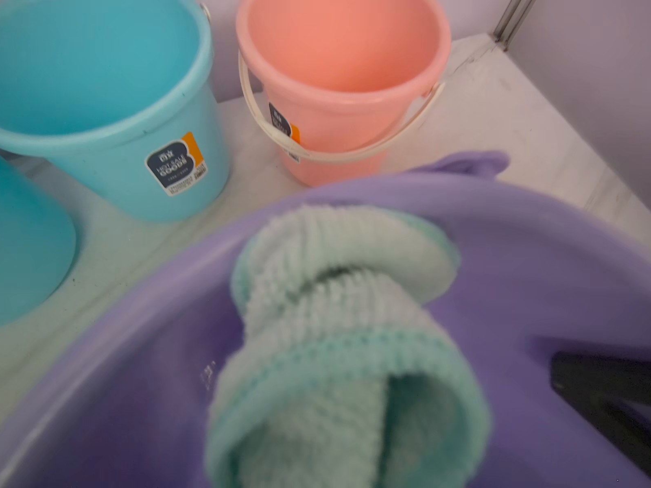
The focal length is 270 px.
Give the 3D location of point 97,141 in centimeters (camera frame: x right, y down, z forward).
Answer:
(-17.5, -7.4, 20.8)

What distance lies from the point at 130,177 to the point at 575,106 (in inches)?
31.22

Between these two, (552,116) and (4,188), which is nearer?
(4,188)

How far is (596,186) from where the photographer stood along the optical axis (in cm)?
43.9

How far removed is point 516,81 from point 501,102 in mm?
70

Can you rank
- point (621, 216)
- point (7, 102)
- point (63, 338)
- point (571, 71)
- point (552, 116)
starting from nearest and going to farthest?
point (7, 102)
point (63, 338)
point (621, 216)
point (552, 116)
point (571, 71)

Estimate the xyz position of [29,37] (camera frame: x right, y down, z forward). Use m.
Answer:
(-0.294, -0.193, 0.267)

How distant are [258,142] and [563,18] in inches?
25.27

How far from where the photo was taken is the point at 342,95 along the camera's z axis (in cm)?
24.0

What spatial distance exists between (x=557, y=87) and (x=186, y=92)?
73.2 cm

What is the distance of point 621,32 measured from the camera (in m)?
0.467

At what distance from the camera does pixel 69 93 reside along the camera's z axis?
30.6 centimetres

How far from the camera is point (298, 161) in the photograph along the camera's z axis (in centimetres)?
37.4

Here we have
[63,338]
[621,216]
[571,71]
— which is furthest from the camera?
[571,71]

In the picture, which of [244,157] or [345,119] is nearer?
[345,119]

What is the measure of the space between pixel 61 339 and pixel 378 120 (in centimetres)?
42.2

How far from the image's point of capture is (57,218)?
0.326m

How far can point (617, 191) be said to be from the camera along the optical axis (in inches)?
17.22

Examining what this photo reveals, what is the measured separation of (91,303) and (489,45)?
0.799 m

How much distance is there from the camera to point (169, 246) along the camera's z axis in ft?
1.190

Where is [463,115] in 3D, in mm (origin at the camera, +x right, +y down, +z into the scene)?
(242, -211, 479)

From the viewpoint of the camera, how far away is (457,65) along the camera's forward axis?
0.530 meters

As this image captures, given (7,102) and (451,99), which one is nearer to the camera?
(7,102)
